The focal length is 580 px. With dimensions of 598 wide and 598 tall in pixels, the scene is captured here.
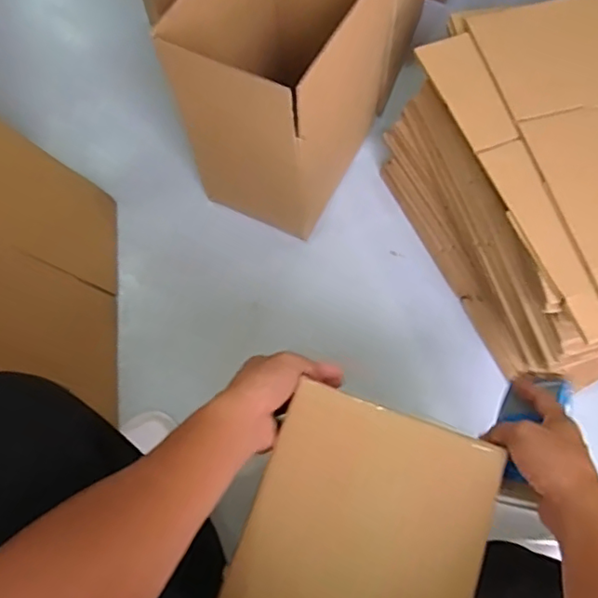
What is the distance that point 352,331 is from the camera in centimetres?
101.0

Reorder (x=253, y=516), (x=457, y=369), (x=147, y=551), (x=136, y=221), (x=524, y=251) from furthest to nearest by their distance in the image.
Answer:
(x=136, y=221)
(x=457, y=369)
(x=524, y=251)
(x=253, y=516)
(x=147, y=551)

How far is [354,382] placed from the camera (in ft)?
3.287

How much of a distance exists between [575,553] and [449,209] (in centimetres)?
58.0

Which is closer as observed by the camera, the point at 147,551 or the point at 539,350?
the point at 147,551

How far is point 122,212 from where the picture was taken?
102.5cm

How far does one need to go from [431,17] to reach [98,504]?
116.8 centimetres

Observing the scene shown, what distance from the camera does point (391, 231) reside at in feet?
3.282

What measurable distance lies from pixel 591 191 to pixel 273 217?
458mm

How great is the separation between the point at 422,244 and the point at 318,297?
0.665ft

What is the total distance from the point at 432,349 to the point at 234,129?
1.534 feet

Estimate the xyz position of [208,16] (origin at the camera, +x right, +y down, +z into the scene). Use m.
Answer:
(-0.120, -0.378, 0.770)

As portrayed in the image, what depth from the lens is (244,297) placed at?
1.034 m

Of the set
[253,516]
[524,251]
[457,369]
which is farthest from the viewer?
[457,369]

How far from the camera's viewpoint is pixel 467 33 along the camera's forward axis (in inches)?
33.10

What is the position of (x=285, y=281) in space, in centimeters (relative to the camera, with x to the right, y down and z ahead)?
(-2.2, -3.2, 103.0)

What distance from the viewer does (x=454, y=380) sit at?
3.030 ft

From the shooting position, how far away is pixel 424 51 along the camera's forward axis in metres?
0.820

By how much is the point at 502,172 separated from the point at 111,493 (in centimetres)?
60.3

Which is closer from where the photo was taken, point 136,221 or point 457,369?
point 457,369

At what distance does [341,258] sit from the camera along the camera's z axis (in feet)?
3.335

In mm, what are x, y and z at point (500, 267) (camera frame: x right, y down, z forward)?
(280, -44, 793)

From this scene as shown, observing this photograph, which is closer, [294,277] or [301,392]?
[301,392]
